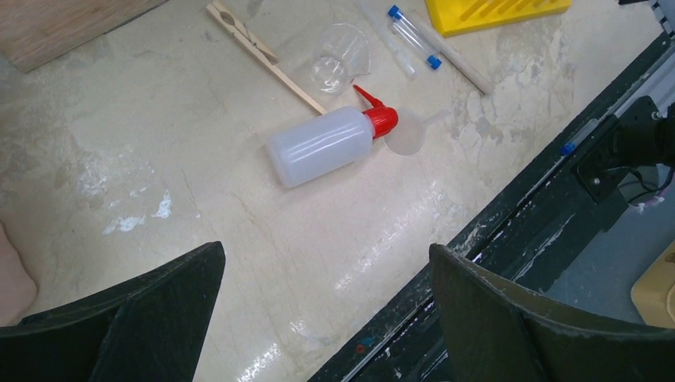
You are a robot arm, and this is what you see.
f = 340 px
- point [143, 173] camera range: 35 centimeters
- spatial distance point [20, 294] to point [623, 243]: 76 centimeters
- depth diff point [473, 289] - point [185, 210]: -26 centimeters
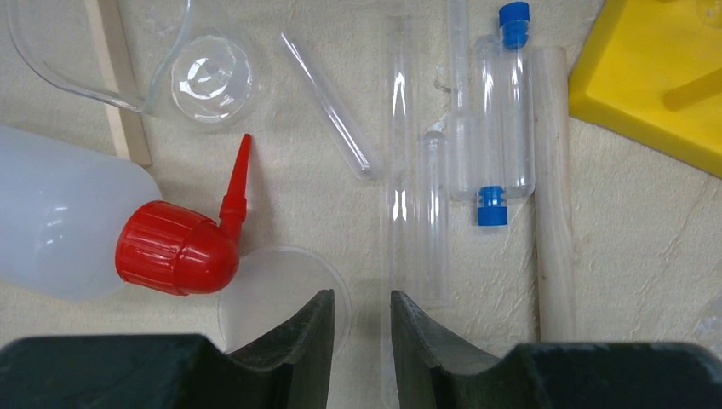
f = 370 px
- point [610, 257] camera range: 16 centimeters
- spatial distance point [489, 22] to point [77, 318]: 24 centimeters
